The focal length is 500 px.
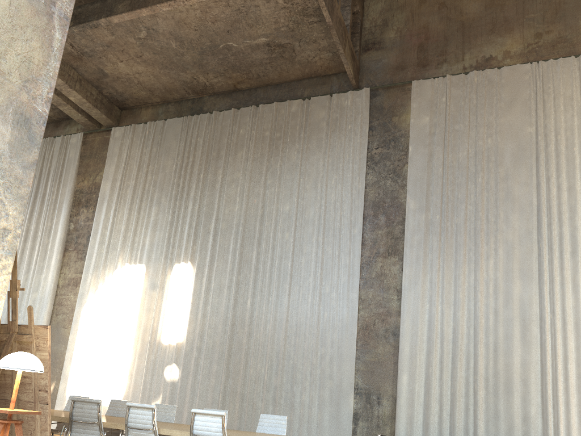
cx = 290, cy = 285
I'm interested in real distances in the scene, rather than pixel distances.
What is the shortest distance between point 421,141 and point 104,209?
341 inches

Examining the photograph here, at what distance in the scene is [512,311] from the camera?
939 centimetres

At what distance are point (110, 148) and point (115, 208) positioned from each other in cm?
202

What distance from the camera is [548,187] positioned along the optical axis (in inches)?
384

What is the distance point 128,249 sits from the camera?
13165 millimetres

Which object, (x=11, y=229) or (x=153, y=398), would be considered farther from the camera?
(x=153, y=398)

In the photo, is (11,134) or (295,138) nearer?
(11,134)

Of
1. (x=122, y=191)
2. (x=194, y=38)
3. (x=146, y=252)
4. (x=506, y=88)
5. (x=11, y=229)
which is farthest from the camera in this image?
(x=122, y=191)

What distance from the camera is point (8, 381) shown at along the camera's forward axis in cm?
373

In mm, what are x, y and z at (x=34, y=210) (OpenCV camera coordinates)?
(-7686, -2258, 14994)

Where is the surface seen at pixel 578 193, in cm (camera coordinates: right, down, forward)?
(550, -176, 953)

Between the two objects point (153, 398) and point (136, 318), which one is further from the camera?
point (136, 318)

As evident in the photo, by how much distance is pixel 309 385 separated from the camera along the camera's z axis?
1047cm

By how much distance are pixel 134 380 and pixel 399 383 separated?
6344mm

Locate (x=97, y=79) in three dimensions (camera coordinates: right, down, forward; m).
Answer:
(-5.26, -5.61, 13.60)

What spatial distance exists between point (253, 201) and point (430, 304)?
493 centimetres

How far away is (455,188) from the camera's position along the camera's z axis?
1047cm

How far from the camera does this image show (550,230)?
31.3ft

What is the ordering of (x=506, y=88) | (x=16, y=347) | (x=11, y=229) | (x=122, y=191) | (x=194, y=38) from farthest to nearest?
(x=122, y=191) → (x=194, y=38) → (x=506, y=88) → (x=16, y=347) → (x=11, y=229)

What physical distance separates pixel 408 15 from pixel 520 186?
5.40 metres

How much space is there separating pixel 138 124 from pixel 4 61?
39.0 feet

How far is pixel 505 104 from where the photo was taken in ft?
34.5

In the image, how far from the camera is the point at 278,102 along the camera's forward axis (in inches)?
500
